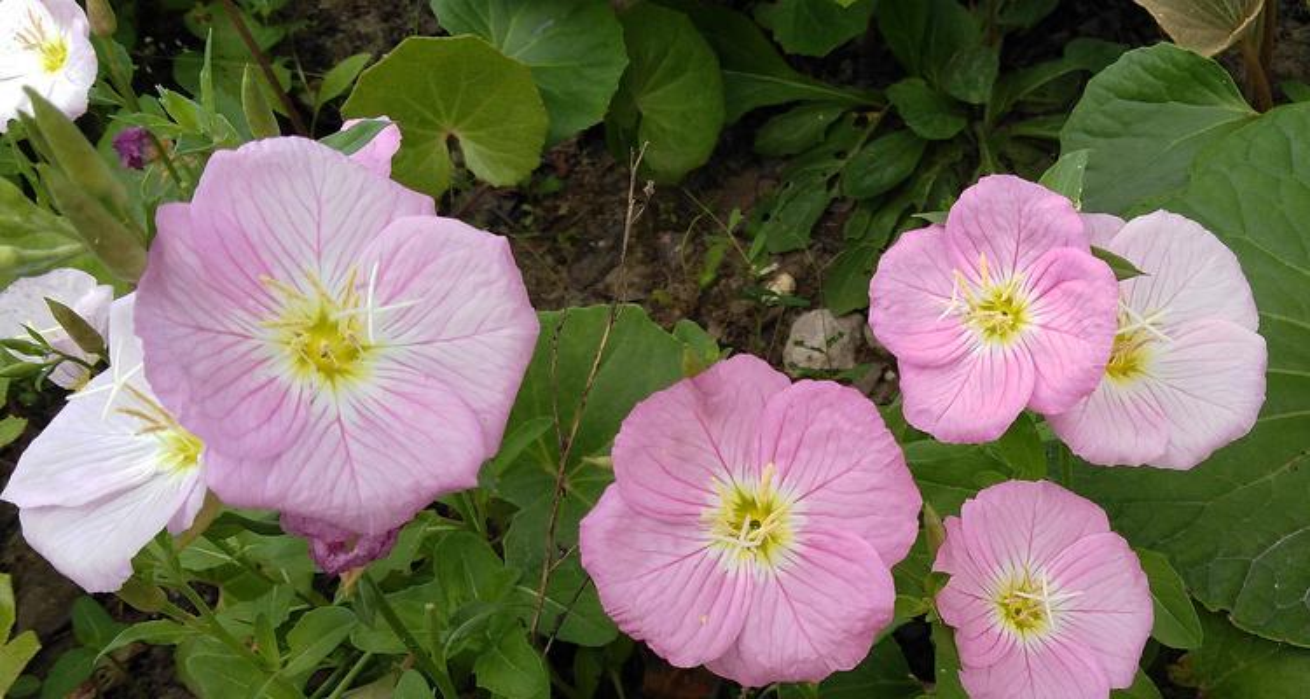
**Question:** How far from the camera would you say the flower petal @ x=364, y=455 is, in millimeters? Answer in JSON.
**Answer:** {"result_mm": 236}

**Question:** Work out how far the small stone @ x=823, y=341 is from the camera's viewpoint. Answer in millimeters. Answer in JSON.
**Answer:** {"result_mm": 375}

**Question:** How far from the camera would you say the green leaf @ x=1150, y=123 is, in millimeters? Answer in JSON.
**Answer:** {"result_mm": 348}

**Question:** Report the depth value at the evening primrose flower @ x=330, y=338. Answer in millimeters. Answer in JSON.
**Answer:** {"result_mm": 244}

